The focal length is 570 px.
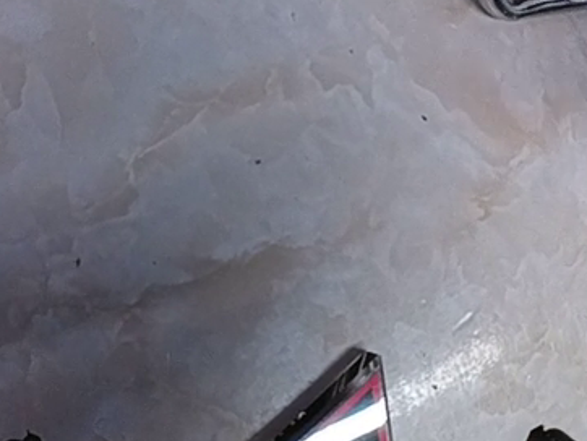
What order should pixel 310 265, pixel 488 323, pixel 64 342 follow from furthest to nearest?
pixel 488 323 → pixel 310 265 → pixel 64 342

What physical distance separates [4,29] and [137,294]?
8.7cm

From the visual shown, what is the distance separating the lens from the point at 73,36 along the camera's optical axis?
15.4cm

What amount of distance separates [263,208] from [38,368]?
3.14 inches

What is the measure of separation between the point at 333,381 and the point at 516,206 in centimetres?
9.4

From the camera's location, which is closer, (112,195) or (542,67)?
(112,195)

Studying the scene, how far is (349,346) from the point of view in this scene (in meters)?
0.17

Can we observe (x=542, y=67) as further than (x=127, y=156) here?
Yes

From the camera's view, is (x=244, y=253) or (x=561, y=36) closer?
(x=244, y=253)

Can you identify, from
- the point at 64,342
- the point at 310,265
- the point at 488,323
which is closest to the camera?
the point at 64,342

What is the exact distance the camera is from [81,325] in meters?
0.15

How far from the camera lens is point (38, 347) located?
0.14 metres

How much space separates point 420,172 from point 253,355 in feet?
0.27

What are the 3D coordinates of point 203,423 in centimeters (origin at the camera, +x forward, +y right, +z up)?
(15.7, -2.5, -5.9)

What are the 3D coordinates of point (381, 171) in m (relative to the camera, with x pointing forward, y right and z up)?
(0.183, 0.029, 0.016)

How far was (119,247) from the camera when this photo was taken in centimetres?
15.4

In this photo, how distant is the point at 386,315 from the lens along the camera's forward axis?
179 millimetres

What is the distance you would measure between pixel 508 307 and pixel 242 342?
98 millimetres

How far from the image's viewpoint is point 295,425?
162 millimetres

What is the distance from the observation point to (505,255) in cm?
19.7

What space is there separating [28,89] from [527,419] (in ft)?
0.67

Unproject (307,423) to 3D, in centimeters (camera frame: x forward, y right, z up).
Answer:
(16.0, 0.4, -5.9)

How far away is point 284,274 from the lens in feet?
0.56
